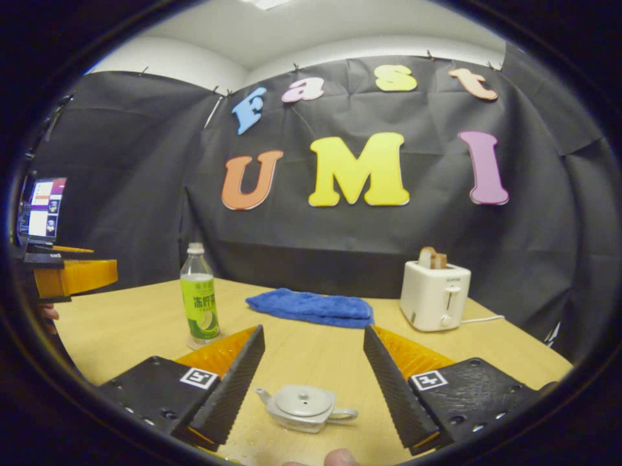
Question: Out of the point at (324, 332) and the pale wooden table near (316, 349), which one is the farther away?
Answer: point at (324, 332)

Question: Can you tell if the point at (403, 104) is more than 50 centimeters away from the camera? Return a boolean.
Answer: True

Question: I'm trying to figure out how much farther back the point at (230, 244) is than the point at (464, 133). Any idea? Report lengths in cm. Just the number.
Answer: 36.0

